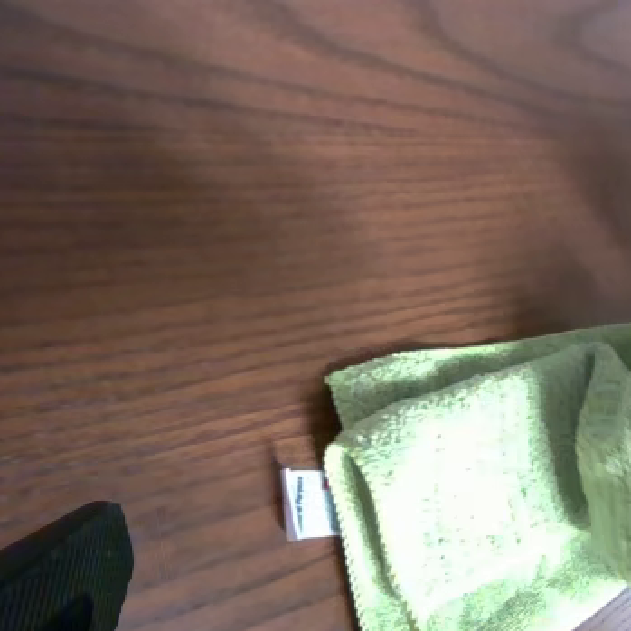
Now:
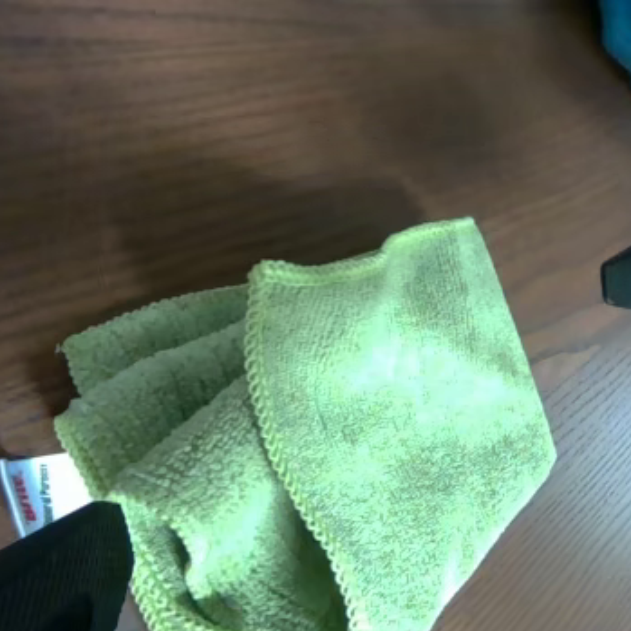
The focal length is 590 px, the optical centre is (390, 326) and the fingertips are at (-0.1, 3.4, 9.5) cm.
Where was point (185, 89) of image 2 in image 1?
[431, 171]
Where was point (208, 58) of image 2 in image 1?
[449, 147]
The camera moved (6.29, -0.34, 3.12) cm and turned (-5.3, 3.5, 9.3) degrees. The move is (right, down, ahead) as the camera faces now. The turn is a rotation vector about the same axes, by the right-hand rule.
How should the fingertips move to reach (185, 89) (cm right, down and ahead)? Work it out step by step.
Same point in image 1: (431, 171)
Lens distortion: small
With the camera's turn undone = (431, 171) rotated by (5.3, -3.5, -9.3) degrees = (365, 110)
Shift in x = 365 − 185 = 180 px
Pixels from centre = 365 − 390 = -25 px
Depth = (focal length × move right − pixels from centre × move ahead) ÷ shift = (590 × 6.29 − (-25) × 3.12) ÷ 180 = (3711.1 − (-78)) ÷ 180 = 3789.1 ÷ 180 = 21.1 cm
Right of the camera = (x − centre x) × depth ÷ focal length = (185 − 390) × 21.1 ÷ 590 = -7.3 cm
Down from the camera = (y − centre y) × depth ÷ focal length = (89 − 326) × 21.1 ÷ 590 = -8.5 cm
Offset = (right, down, depth) − fingertips = (-7.3, -8.5, 21.1) − (-0.1, 3.4, 9.5) = (-7.2, -11.9, 11.6) cm
Would closing now pinch that exact spot? no
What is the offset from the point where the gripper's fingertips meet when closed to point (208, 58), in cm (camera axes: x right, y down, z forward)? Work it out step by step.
Same point in image 1: (449, 147)
Lens distortion: small
With the camera's turn undone = (449, 147) rotated by (5.3, -3.5, -9.3) degrees = (379, 82)
Shift in x = 379 − 208 = 171 px
Pixels from centre = 379 − 390 = -11 px
Depth = (focal length × move right − pixels from centre × move ahead) ÷ shift = (590 × 6.29 − (-11) × 3.12) ÷ 171 = (3711.1 − (-34.32)) ÷ 171 = 3745.42 ÷ 171 = 21.9 cm
Right of the camera = (x − centre x) × depth ÷ focal length = (208 − 390) × 21.9 ÷ 590 = -6.8 cm
Down from the camera = (y − centre y) × depth ÷ focal length = (58 − 326) × 21.9 ÷ 590 = -9.9 cm
Offset = (right, down, depth) − fingertips = (-6.8, -9.9, 21.9) − (-0.1, 3.4, 9.5) = (-6.7, -13.3, 12.4) cm
Would closing now pinch that exact spot? no
